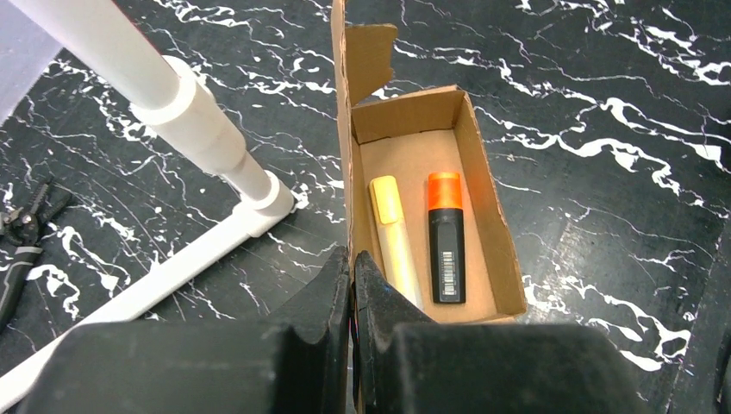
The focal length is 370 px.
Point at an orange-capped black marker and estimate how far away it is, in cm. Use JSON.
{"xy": [445, 185], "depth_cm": 29.8}
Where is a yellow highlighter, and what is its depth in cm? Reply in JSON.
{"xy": [394, 243], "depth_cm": 29.0}
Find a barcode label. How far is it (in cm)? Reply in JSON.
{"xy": [447, 256], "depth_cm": 28.4}
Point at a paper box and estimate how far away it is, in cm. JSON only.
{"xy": [409, 137], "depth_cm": 34.0}
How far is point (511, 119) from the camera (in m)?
0.335
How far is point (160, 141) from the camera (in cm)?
39.1
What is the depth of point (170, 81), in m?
0.170
